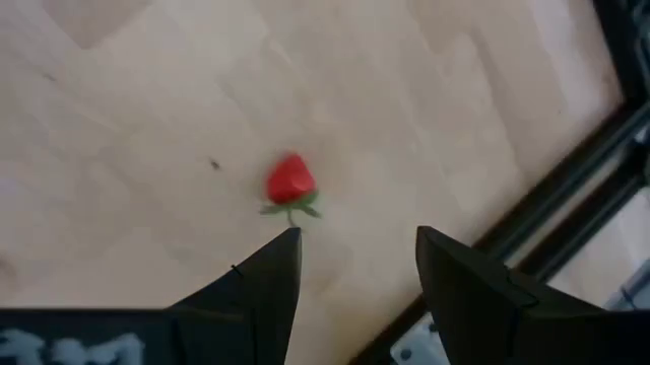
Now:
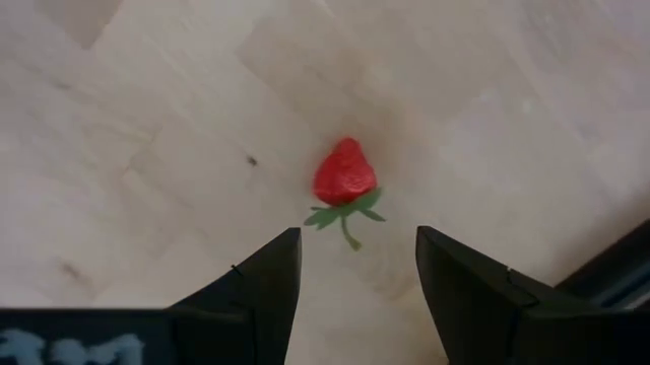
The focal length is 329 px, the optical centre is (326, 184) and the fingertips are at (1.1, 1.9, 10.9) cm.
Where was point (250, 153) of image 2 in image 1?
[213, 158]
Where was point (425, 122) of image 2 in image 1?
[350, 148]
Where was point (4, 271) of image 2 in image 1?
out of view
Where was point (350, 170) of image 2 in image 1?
[298, 173]
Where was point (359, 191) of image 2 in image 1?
[303, 189]
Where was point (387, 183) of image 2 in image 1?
[321, 189]
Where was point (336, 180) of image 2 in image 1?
[288, 180]
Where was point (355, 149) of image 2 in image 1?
[300, 161]
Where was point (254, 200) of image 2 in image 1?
[210, 197]
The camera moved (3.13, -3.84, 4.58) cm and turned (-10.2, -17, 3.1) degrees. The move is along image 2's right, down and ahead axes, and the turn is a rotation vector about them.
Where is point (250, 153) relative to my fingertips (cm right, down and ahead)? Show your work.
In image 1: (213, 158)
Lens distortion: small
With the camera's turn undone = (213, 158) rotated by (10.2, 17, -3.1) degrees = (311, 104)
Disparity in x = 311 − 250 = 61 px
Pixels from centre = 311 − 326 = -15 px
Depth = (focal length × move right − pixels from centre × move ahead) ÷ disparity = (329 × 3.13 − (-15) × 4.58) ÷ 61 = (1029.77 − (-68.7)) ÷ 61 = 1098.47 ÷ 61 = 18.0 cm
Right of the camera = (x − centre x) × depth ÷ focal length = (250 − 326) × 18.0 ÷ 329 = -4.2 cm
Down from the camera = (y − centre y) × depth ÷ focal length = (153 − 184) × 18.0 ÷ 329 = -1.7 cm
Offset = (right, down, depth) − fingertips = (-4.2, -1.7, 18.0) − (1.1, 1.9, 10.9) = (-5.3, -3.6, 7.1) cm
Would closing now pinch that exact spot? no
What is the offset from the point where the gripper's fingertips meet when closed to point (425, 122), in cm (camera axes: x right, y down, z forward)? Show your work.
In image 1: (350, 148)
Lens distortion: small
With the camera's turn undone = (350, 148) rotated by (10.2, 17, -3.1) degrees = (453, 77)
Disparity in y = 77 − 122 = -45 px
Pixels from centre = 77 − 184 = -107 px
Depth = (focal length × move down − pixels from centre × move ahead) ÷ disparity = (329 × (-3.84) − (-107) × 4.58) ÷ (-45) = (-1263.36 − (-490.06)) ÷ (-45) = -773.3 ÷ (-45) = 17.2 cm
Right of the camera = (x − centre x) × depth ÷ focal length = (425 − 326) × 17.2 ÷ 329 = 5.2 cm
Down from the camera = (y − centre y) × depth ÷ focal length = (122 − 184) × 17.2 ÷ 329 = -3.2 cm
Offset = (right, down, depth) − fingertips = (5.2, -3.2, 17.2) − (1.1, 1.9, 10.9) = (4.1, -5.1, 6.3) cm
Would closing now pinch that exact spot? no
